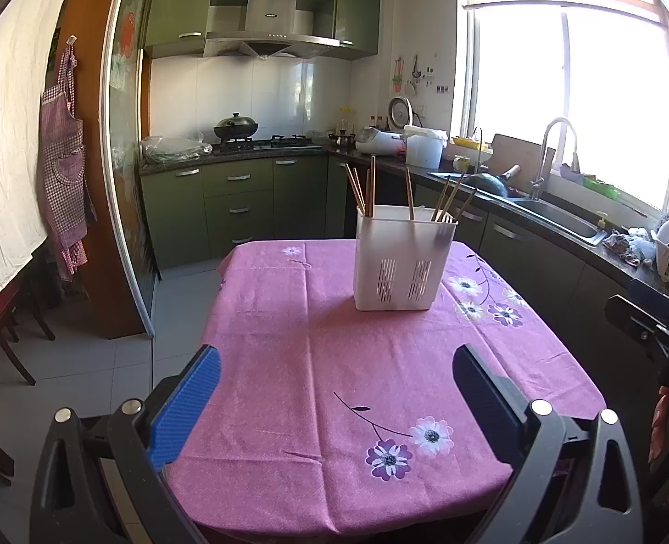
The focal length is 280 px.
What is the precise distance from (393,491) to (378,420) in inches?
3.46

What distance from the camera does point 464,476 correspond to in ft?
0.69

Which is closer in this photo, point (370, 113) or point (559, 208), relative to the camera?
point (559, 208)

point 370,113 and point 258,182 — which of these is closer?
point 258,182

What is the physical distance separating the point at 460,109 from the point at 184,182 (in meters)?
1.82

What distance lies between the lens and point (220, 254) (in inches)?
73.80

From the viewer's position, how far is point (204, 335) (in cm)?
37.5

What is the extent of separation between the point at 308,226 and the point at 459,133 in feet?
4.19

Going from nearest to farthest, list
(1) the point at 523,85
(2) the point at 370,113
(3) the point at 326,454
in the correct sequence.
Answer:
(3) the point at 326,454 < (1) the point at 523,85 < (2) the point at 370,113

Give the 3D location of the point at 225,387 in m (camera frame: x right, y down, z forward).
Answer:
(-0.132, 0.140, 0.303)

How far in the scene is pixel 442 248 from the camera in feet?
1.29

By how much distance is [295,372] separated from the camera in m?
0.34

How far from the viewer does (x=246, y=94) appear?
6.049 ft

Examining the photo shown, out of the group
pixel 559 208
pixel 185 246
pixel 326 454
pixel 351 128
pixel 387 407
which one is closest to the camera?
pixel 326 454

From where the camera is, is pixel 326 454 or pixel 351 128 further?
pixel 351 128

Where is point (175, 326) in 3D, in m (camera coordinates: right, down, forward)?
(-0.875, 0.302, 1.364)

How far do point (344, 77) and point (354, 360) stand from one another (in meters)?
2.57

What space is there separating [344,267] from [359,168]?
1164mm

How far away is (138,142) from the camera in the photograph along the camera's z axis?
137.4cm

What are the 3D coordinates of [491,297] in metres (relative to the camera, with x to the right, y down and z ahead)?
(0.310, 0.050, 0.497)

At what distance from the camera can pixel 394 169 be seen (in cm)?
129.8

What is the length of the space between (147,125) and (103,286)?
4.210 feet

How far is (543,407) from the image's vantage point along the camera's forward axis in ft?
0.20
